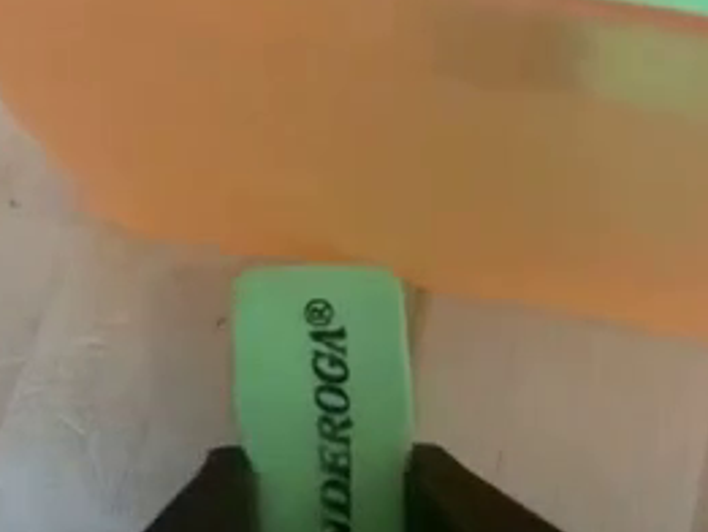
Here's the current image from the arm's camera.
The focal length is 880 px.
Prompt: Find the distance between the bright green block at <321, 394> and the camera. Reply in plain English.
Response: From where the picture was taken, the bright green block at <321, 394> is about 10.0 centimetres away.

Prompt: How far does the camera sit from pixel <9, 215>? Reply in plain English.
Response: The distance between the lens and pixel <9, 215> is 11.3 centimetres.

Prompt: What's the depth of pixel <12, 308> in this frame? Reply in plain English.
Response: Pixel <12, 308> appears at a camera distance of 10.9 centimetres.

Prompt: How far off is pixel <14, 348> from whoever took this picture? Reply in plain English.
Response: Judging by eye, pixel <14, 348> is 10.7 centimetres from the camera.

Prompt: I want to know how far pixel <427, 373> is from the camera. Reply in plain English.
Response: Pixel <427, 373> sits 11.3 centimetres from the camera.

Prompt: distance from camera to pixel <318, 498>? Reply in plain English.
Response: The picture puts pixel <318, 498> at a depth of 9.6 centimetres.

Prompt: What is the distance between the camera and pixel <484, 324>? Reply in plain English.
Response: The picture puts pixel <484, 324> at a depth of 11.6 centimetres.

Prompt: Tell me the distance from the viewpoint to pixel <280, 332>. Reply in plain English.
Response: Pixel <280, 332> sits 10.2 centimetres from the camera.

